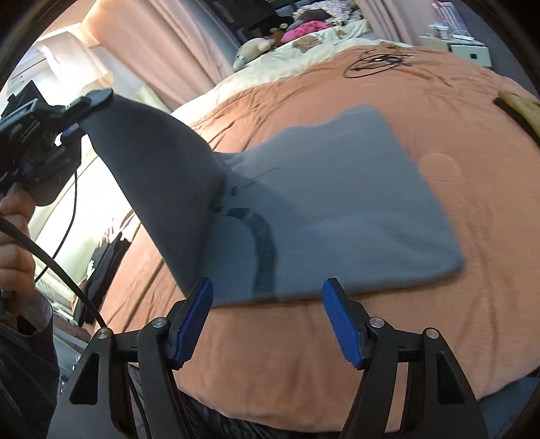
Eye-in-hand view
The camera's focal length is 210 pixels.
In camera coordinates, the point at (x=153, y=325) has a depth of 7 centimetres.
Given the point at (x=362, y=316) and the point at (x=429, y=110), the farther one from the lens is the point at (x=429, y=110).
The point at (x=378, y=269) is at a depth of 14 centimetres.
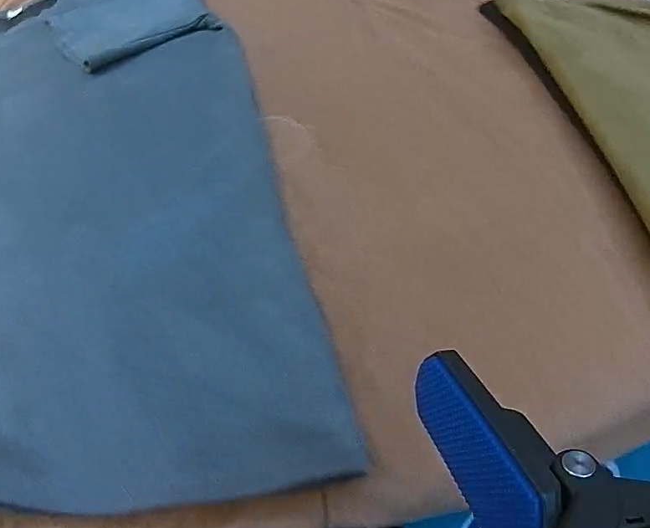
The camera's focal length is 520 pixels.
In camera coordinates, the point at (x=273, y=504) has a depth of 21 centimetres.
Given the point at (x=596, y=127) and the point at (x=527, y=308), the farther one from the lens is the point at (x=596, y=127).
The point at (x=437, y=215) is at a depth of 29 centimetres.
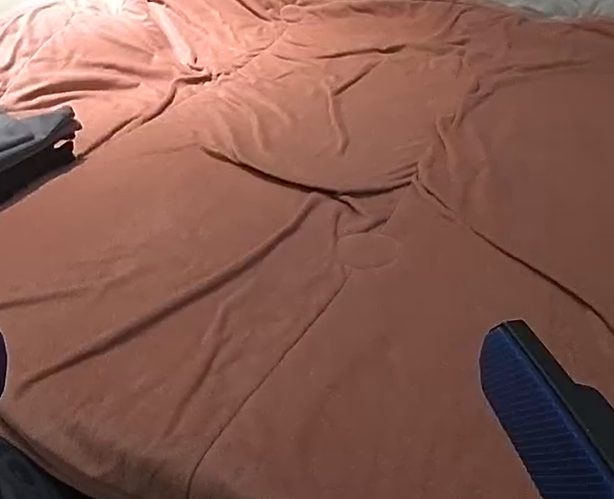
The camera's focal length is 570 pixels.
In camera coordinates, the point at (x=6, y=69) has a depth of 99 centimetres.
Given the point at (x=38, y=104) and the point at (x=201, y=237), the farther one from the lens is the point at (x=38, y=104).
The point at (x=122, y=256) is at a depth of 62 centimetres.
